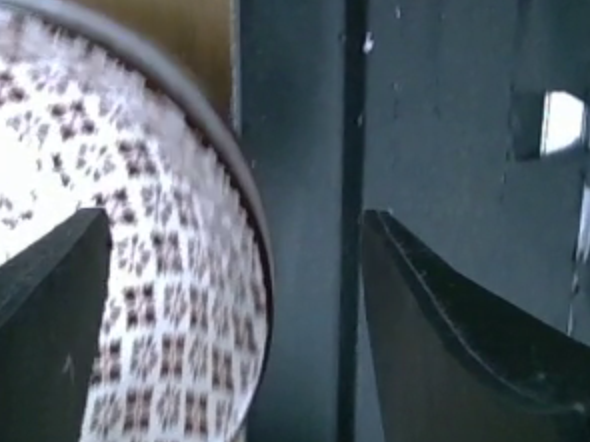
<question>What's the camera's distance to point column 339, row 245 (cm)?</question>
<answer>About 22.0 cm.</answer>
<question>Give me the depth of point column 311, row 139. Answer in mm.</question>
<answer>About 208 mm.</answer>
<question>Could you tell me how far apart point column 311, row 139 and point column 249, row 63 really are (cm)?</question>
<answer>About 2.6 cm.</answer>
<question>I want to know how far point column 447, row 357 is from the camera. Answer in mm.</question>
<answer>About 83 mm.</answer>
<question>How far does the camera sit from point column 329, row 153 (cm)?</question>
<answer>About 21.0 cm.</answer>
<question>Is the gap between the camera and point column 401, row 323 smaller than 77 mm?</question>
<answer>No.</answer>
